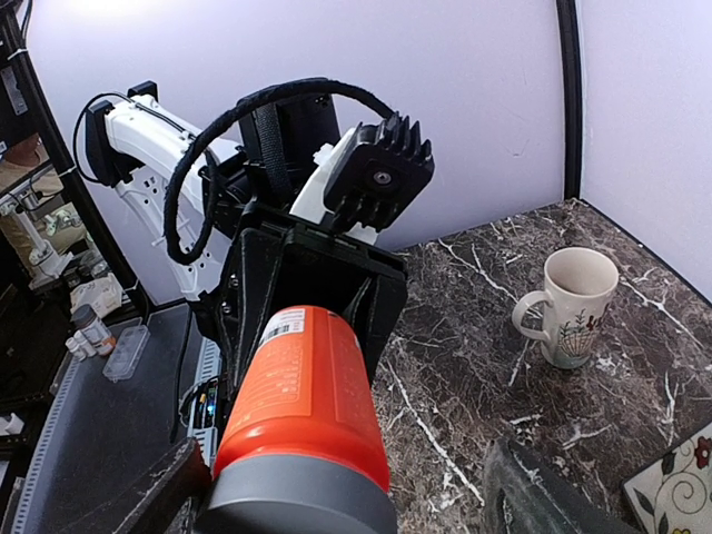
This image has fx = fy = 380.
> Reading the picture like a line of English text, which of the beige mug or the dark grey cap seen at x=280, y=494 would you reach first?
the dark grey cap
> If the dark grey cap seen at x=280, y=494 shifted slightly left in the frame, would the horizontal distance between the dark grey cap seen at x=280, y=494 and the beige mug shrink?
no
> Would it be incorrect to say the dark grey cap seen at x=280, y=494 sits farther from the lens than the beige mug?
yes
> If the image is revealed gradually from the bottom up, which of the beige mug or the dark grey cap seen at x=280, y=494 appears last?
the beige mug
